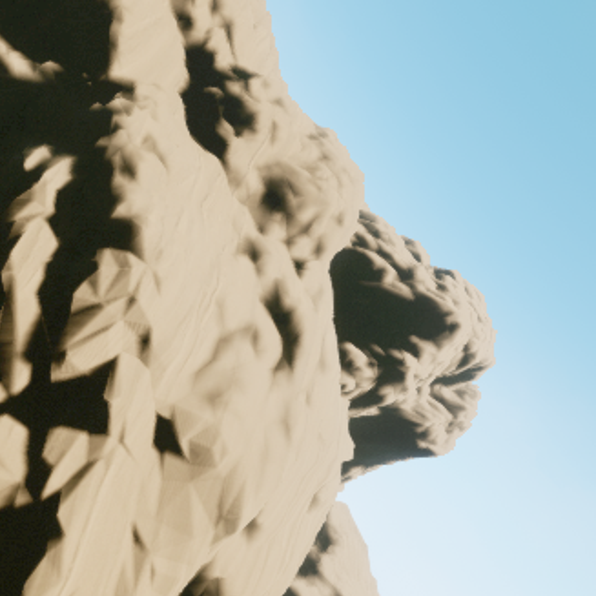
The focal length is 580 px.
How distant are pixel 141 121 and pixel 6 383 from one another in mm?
11700

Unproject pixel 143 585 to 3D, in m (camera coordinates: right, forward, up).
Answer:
(-4.41, 19.11, -8.33)

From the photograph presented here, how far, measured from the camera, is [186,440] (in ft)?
71.0

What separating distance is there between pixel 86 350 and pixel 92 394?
4.56 feet

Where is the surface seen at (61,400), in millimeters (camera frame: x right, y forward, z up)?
(-7145, 19510, -2976)

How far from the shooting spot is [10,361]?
61.5ft

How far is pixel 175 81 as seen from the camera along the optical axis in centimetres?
2998

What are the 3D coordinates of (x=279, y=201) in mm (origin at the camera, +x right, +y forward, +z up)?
(-898, 31928, 5426)

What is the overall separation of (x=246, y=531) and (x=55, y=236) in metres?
13.7

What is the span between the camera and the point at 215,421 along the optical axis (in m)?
22.5

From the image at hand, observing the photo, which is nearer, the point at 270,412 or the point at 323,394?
the point at 270,412

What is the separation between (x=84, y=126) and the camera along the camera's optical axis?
79.0 feet

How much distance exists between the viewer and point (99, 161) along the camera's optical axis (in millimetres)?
23080

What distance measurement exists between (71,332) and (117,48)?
558 inches

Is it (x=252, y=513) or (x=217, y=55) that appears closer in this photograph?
(x=252, y=513)

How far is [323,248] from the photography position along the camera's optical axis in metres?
33.0

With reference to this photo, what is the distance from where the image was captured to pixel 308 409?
86.7ft

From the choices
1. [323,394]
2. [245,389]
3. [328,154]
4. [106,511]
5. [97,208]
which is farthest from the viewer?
[328,154]

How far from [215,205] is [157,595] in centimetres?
1599

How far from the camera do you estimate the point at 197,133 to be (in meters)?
30.3

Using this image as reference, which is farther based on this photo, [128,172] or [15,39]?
[15,39]

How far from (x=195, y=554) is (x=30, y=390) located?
24.5ft

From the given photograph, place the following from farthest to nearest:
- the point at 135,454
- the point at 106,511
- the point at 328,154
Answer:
the point at 328,154
the point at 135,454
the point at 106,511
